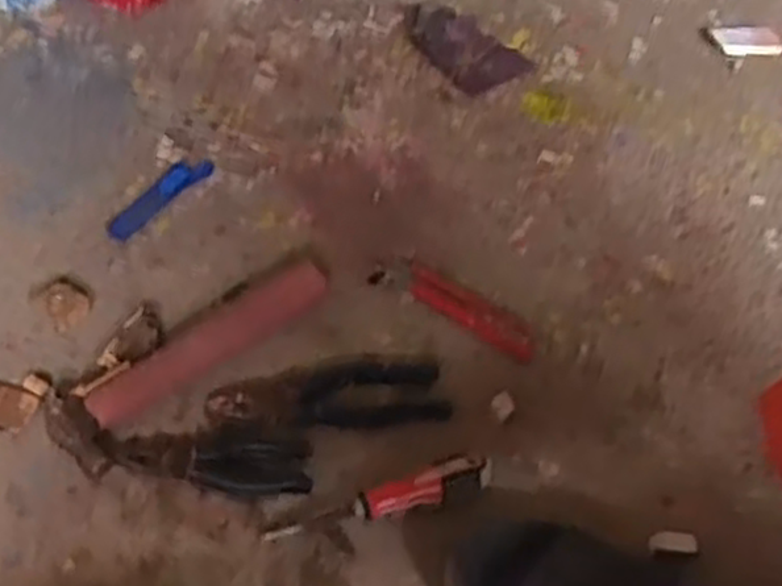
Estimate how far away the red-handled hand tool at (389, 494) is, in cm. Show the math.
Edge pixels: (265, 542), (489, 462)
True size parallel to the image plane ≈ 17.9 cm
Size in pixels = √((489 - 265)² + (542 - 462)²) = 238 px
Focal length ≈ 980 px
Distance = focal length · true size / size in pixels = 980 · 17.9 / 238 = 73.7 cm
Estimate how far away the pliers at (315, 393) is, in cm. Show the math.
Edge pixels: (206, 404), (452, 404)
True size parallel to the image plane ≈ 20.1 cm
Size in pixels = 452 - 206 = 246 px
Distance = focal length · true size / size in pixels = 980 · 20.1 / 246 = 80.1 cm
